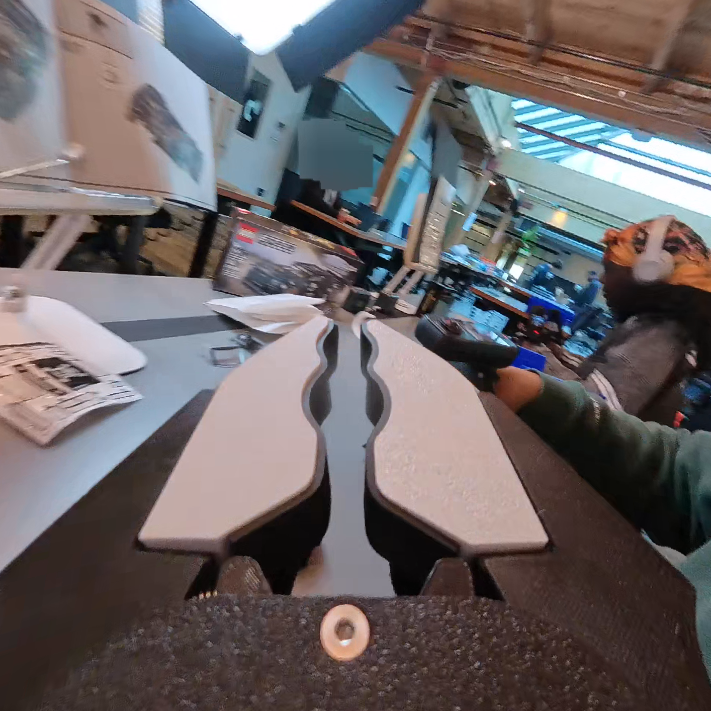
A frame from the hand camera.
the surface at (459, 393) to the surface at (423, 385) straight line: 0.3 in
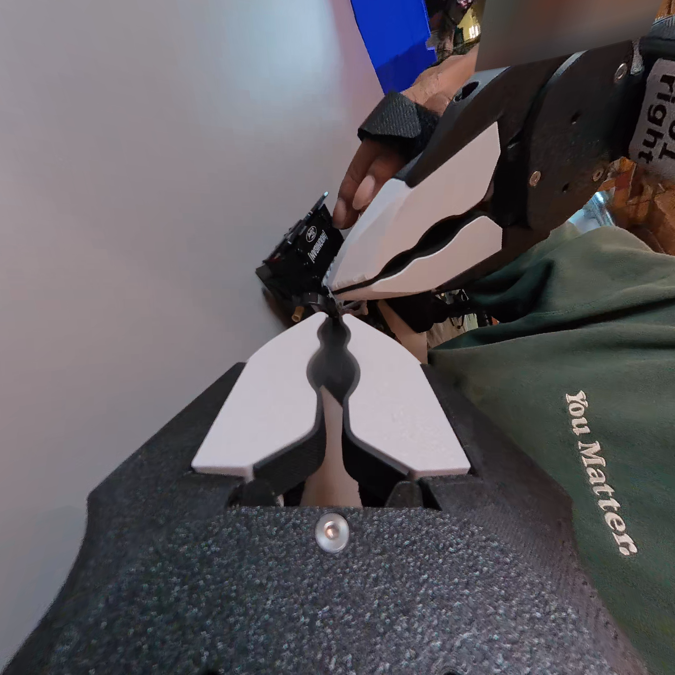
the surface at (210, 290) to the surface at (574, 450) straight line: 12.7 in
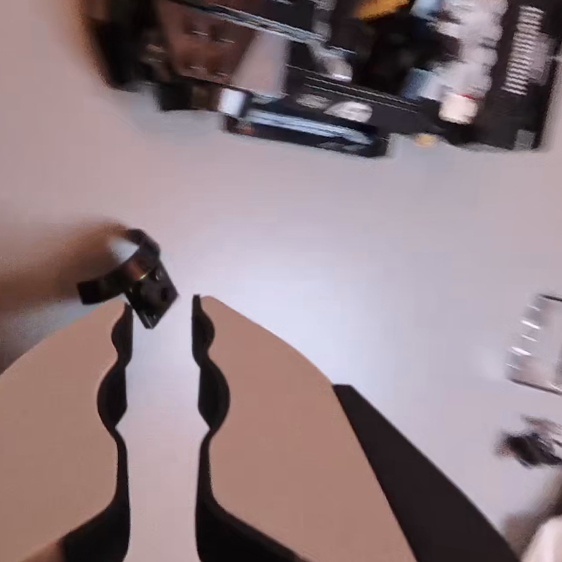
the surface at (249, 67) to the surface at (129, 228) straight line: 2.2 in
